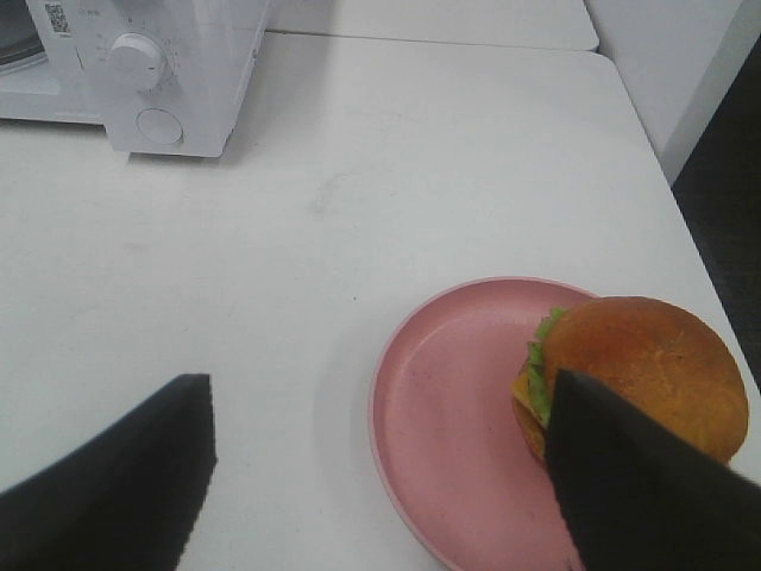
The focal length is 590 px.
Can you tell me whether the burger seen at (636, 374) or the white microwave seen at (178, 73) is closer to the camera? burger
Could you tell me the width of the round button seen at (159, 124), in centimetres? 3.6
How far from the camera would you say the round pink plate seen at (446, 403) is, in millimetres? 376
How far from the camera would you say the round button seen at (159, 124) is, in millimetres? 487
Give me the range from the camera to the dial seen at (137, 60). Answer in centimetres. 42.5
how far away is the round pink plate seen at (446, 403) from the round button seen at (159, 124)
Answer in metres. 0.320
